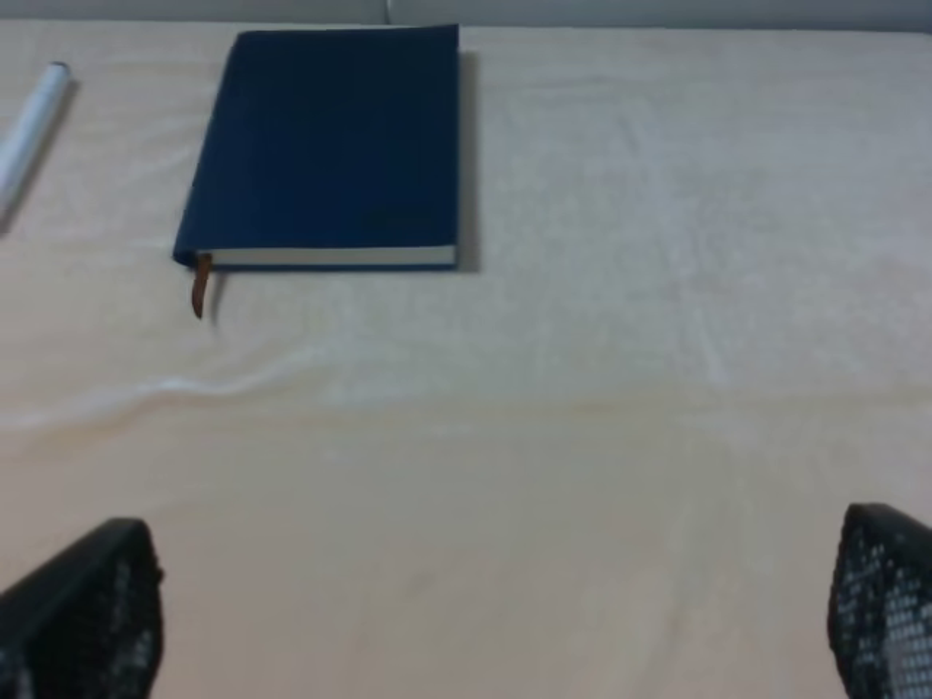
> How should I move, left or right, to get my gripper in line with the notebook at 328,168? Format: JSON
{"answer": "left"}
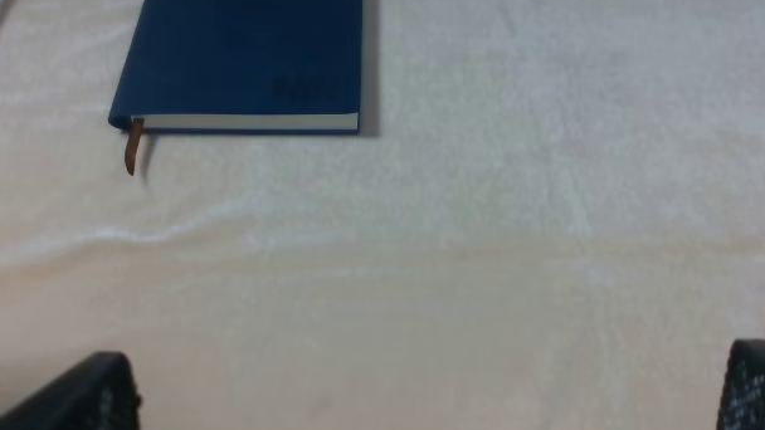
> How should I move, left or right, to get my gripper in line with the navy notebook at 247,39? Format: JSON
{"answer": "left"}
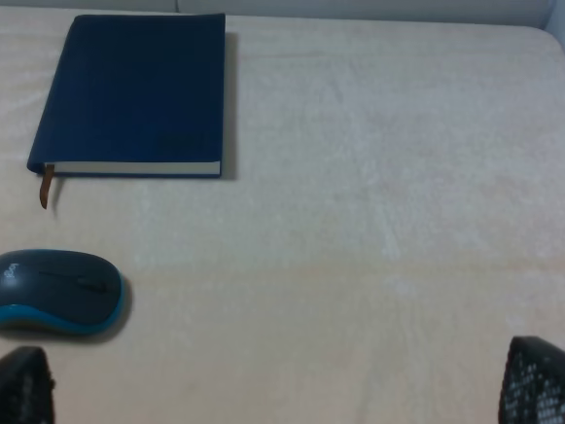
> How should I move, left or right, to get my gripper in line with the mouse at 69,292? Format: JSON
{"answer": "left"}
